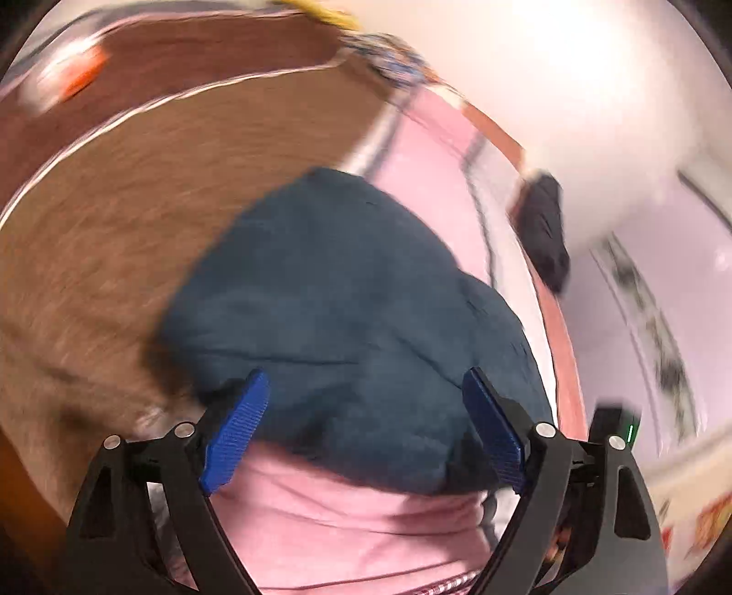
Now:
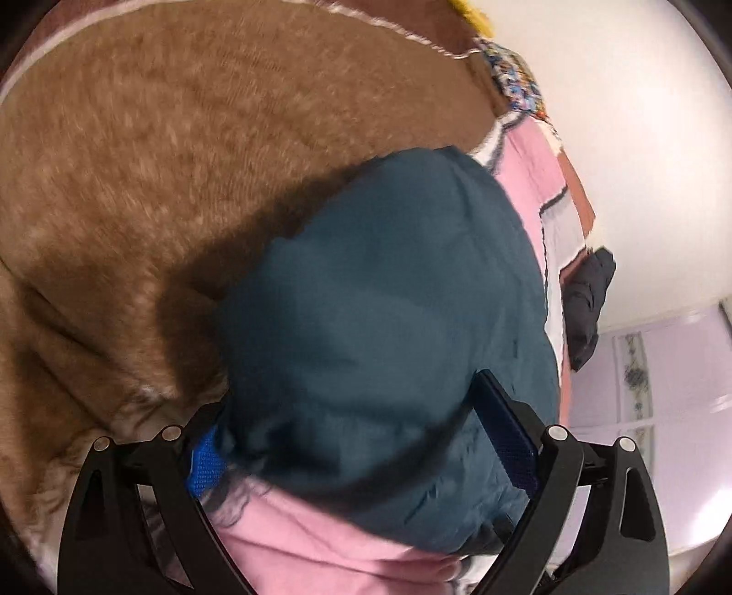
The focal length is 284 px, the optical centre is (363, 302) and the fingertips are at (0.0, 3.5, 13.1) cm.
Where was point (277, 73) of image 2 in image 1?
[163, 181]
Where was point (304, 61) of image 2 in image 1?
[180, 159]
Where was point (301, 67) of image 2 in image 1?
[179, 166]
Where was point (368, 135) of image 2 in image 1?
[242, 196]
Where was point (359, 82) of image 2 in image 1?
[228, 152]
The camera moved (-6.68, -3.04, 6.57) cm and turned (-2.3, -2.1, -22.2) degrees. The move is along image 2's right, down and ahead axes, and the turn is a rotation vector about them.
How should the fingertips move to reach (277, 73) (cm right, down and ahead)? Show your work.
In image 1: (163, 181)
Lens distortion: too large to triangulate
Estimated depth ~ 14.0 cm
Right of the camera ~ -5.8 cm
Down from the camera ~ -15.6 cm
Offset = (right, down, depth) - fingertips = (-5.8, -15.6, 14.0) - (0.0, 3.5, 13.1) = (-5.8, -19.1, 0.9) cm
Between the fingers? no
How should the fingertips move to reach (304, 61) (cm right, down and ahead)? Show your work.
In image 1: (180, 159)
Lens distortion: too large to triangulate
Estimated depth ~ 15.8 cm
Right of the camera ~ -4.5 cm
Down from the camera ~ -18.8 cm
Offset = (right, down, depth) - fingertips = (-4.5, -18.8, 15.8) - (0.0, 3.5, 13.1) = (-4.5, -22.3, 2.7) cm
Between the fingers? no
